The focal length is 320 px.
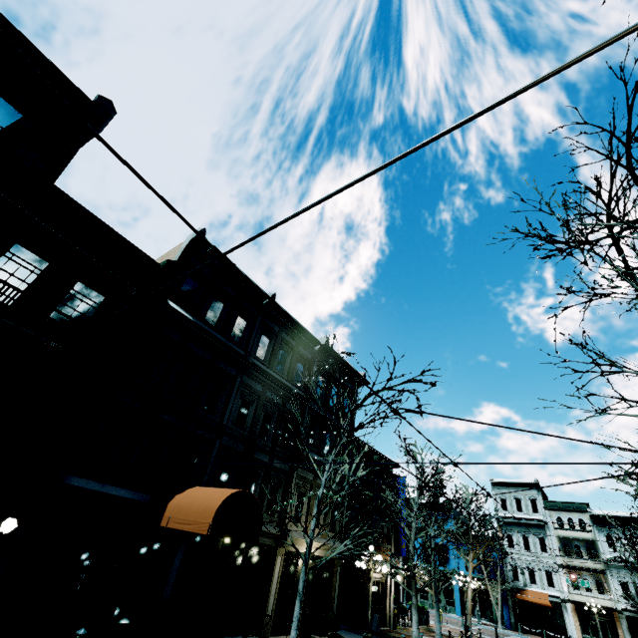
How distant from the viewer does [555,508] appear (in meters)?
36.5

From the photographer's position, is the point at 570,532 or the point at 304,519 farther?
the point at 570,532

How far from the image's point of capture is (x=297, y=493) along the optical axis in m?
16.5

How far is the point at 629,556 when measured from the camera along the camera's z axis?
29953 mm

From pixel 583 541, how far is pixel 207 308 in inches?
1787

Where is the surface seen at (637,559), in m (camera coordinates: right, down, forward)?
(28.36, 21.44, 28.41)

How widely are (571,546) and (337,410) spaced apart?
34.3 metres

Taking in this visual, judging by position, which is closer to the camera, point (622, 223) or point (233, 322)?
point (622, 223)

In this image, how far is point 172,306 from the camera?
13266mm

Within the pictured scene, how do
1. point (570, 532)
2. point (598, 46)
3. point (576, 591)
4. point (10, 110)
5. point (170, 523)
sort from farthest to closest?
point (570, 532) > point (576, 591) > point (10, 110) > point (170, 523) > point (598, 46)

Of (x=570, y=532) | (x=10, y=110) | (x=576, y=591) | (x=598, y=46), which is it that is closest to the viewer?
(x=598, y=46)

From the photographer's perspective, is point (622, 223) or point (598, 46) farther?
point (622, 223)

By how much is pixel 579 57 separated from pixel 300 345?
1898 centimetres

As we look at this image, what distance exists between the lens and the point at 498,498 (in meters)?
40.2

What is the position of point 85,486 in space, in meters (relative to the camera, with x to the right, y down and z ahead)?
(-6.95, 4.99, 9.48)

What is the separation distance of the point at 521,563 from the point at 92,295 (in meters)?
48.2

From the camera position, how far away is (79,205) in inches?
415

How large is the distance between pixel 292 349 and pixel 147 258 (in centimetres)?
978

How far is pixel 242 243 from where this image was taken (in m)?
2.63

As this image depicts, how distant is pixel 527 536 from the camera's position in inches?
1453

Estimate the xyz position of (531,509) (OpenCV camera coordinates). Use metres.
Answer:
(25.19, 22.59, 37.75)

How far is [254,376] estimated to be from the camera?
53.4 feet

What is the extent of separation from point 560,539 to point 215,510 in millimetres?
43746
